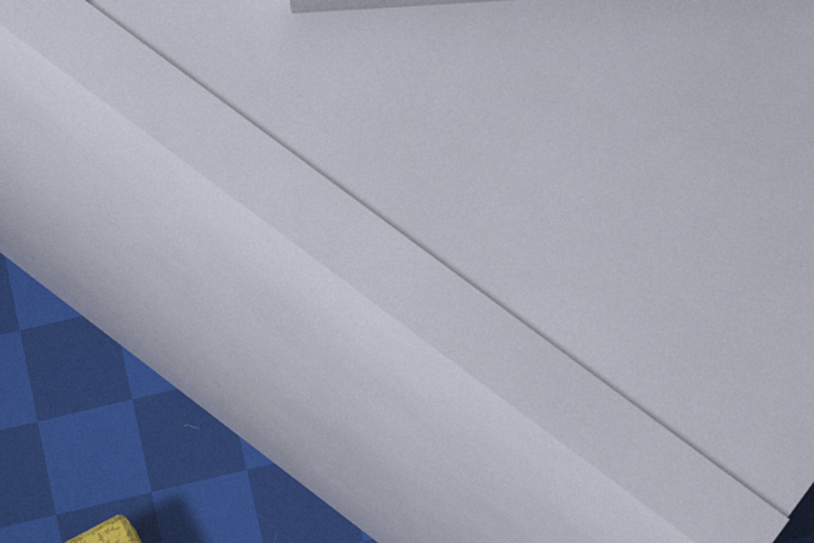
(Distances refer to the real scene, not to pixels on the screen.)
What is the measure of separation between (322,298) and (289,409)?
177 mm

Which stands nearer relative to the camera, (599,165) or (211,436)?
(599,165)

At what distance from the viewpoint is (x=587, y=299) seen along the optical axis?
0.448 metres

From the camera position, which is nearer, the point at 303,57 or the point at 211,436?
the point at 303,57

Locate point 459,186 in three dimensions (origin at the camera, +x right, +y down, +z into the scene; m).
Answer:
(0.010, -0.017, 0.454)

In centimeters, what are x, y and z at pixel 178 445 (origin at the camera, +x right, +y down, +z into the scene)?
(-7.8, 6.0, 78.9)

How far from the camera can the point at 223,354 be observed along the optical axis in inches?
25.50

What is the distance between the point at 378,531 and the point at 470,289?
0.316 meters

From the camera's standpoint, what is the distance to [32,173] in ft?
1.978

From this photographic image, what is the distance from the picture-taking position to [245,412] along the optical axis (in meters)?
0.725

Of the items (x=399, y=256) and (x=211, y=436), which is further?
(x=211, y=436)

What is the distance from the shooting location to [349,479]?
2.271ft

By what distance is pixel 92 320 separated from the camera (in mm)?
793

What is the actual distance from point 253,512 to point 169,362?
67 mm

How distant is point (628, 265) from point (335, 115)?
65mm

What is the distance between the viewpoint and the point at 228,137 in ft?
1.499

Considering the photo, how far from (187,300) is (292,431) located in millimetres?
91

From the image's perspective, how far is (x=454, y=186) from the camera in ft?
1.490

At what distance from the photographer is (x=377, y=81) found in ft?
1.510

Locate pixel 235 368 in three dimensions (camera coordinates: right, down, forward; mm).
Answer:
(-49, 28, 656)

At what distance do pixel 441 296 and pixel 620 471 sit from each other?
48 mm
